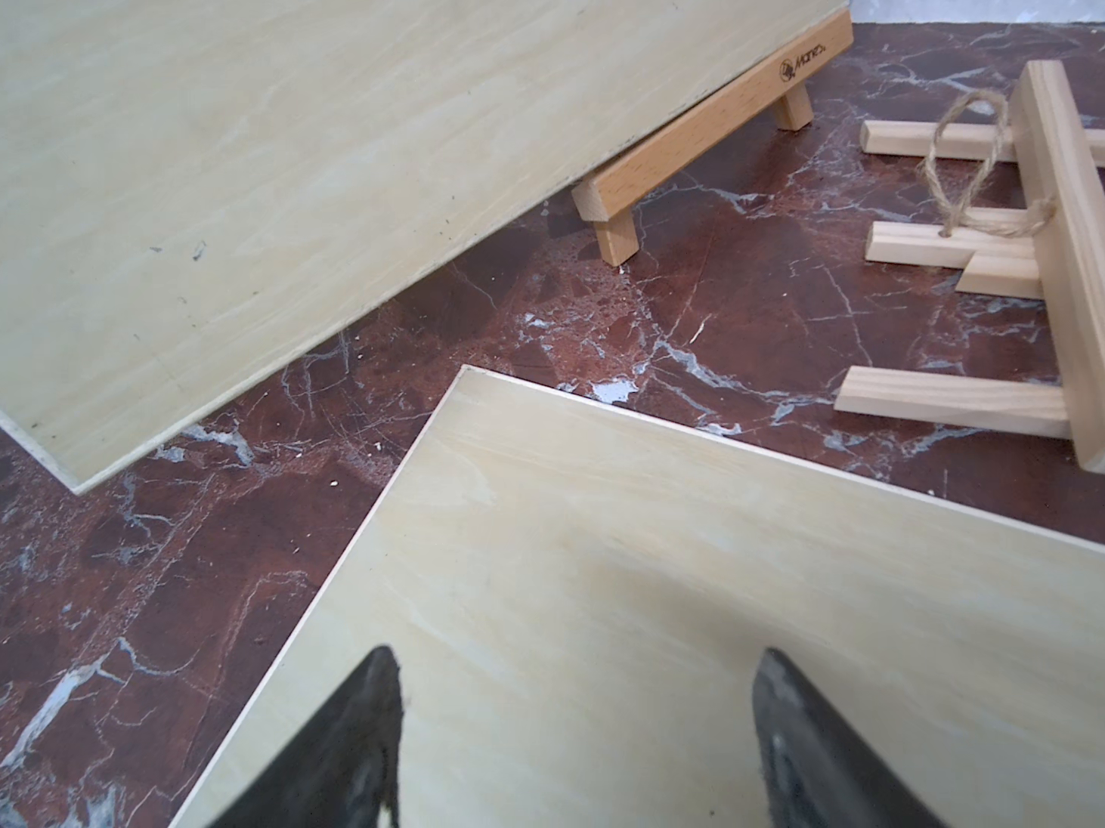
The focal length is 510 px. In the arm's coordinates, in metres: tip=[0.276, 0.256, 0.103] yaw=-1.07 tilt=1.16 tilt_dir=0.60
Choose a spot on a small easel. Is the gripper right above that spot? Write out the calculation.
Small easel: at (717, 123)
Going straight down, the gripper lands at: (632, 734)
Error right in the image ≈ 0.067 m
Error up in the image ≈ 0.244 m
Image right, in the arm's axes = (cos(yaw), sin(yaw)) = (cos(-1.07), sin(-1.07)) = (0.480, -0.877)
Image up, in the arm's axes = (-sin(yaw), cos(yaw)) = (0.877, 0.480)
Move = error right * image right + error up * image up = 0.067 * (0.480, -0.877) + 0.244 * (0.877, 0.480) = (0.246, 0.058) m
New position = tip + move = (0.276, 0.256) + (0.246, 0.058) = (0.522, 0.314) m
Distance to move = sqrt(0.246^2 + 0.058^2) = 0.253 m
Lined up (within 0.02 m)? 0.253 >= 0.02, so no
